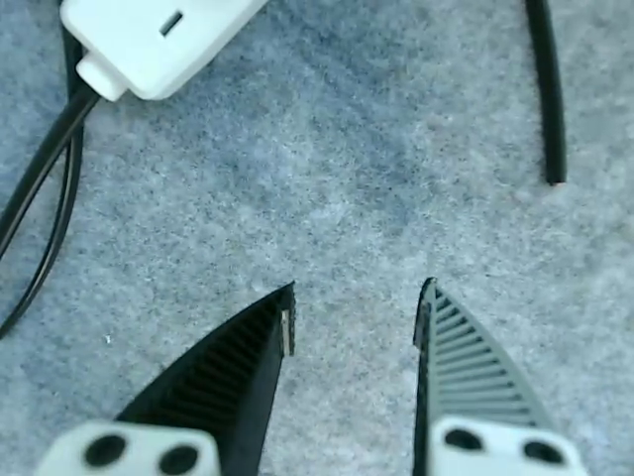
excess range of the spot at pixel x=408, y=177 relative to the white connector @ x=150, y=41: 3.7 centimetres
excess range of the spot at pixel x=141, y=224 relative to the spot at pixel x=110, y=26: 3.9 centimetres
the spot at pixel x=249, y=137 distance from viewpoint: 14.8 centimetres
